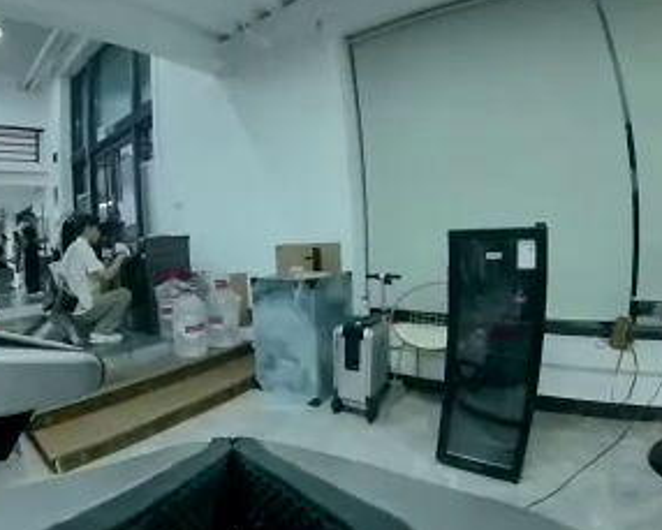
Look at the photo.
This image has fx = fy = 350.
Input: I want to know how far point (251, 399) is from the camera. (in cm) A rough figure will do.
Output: 217 cm
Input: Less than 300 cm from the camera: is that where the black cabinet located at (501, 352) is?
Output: yes
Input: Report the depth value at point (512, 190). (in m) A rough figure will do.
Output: 2.18 m
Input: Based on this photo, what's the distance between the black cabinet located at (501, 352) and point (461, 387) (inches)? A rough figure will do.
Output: 9 in
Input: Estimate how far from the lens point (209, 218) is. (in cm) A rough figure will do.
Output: 320 cm
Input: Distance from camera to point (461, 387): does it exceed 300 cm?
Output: no
